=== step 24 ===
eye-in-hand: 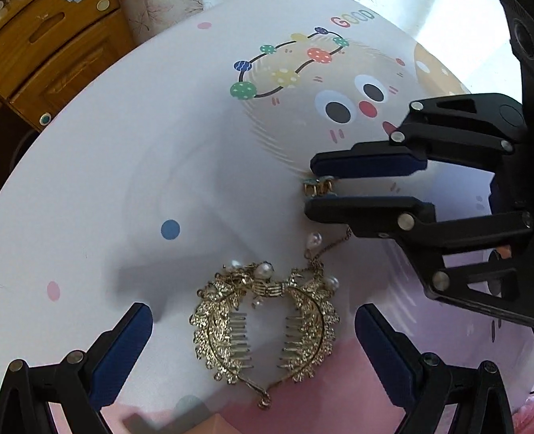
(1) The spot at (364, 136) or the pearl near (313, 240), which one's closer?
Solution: pearl near (313, 240)
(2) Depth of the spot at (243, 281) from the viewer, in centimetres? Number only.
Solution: 11.3
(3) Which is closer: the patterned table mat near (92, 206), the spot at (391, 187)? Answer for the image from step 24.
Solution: patterned table mat near (92, 206)
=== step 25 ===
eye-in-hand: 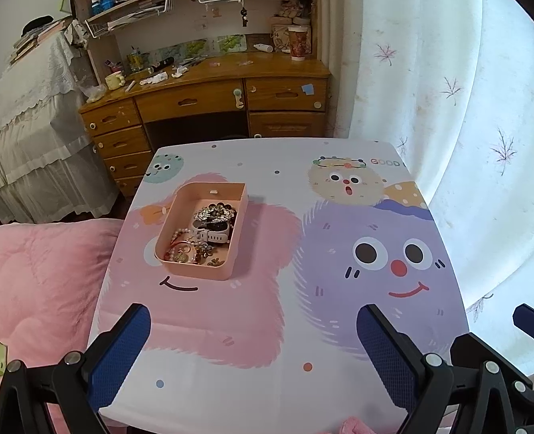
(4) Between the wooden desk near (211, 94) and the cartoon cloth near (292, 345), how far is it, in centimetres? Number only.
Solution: 94.4
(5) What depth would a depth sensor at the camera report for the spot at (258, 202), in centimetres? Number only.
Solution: 48.1
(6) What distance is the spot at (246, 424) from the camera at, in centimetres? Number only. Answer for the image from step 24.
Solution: 9.9
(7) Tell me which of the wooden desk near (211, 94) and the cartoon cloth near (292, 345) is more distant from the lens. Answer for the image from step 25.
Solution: wooden desk
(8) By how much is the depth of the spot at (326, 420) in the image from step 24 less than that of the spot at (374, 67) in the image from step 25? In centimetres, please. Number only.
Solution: 41.2
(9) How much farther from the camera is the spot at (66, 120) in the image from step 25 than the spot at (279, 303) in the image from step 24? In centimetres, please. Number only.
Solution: 76.8
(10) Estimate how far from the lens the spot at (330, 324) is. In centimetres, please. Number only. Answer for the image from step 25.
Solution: 32.3
